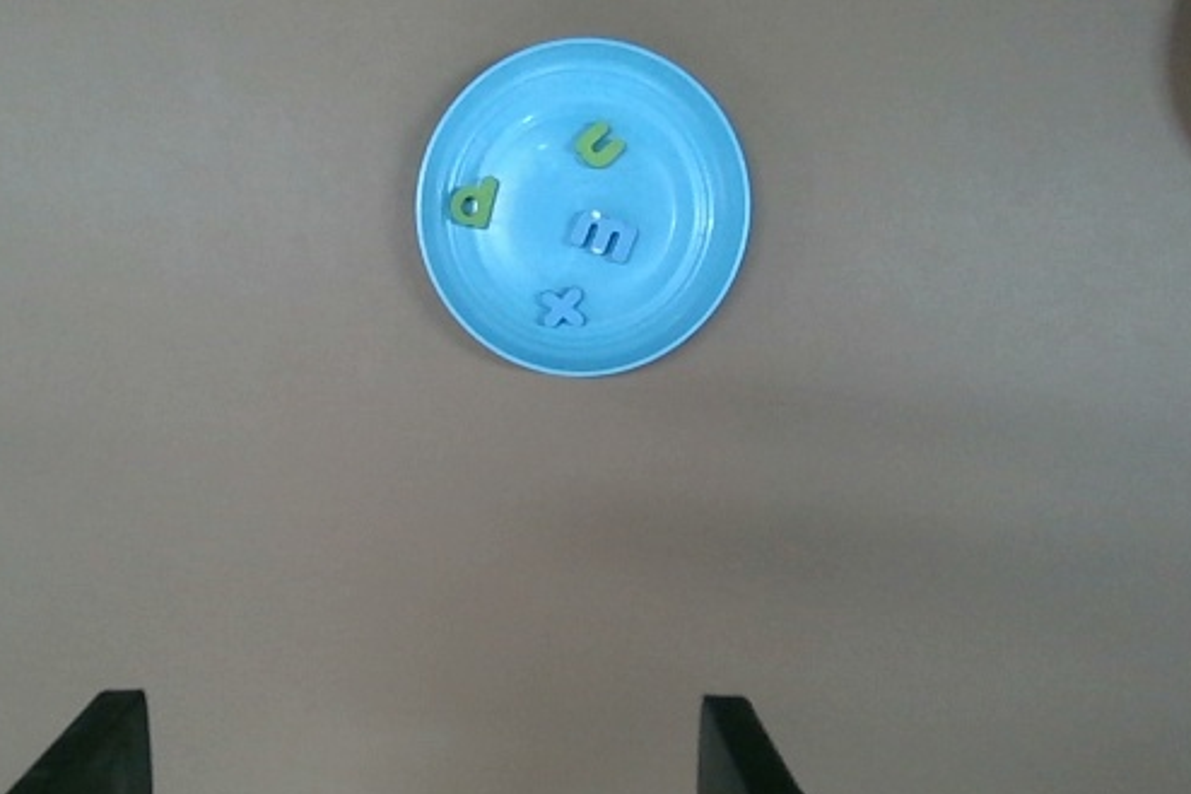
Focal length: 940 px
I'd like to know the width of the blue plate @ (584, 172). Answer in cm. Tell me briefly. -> The blue plate @ (584, 172) is roughly 20 cm across.
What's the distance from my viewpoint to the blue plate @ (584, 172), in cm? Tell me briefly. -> The depth of the blue plate @ (584, 172) is 58 cm.
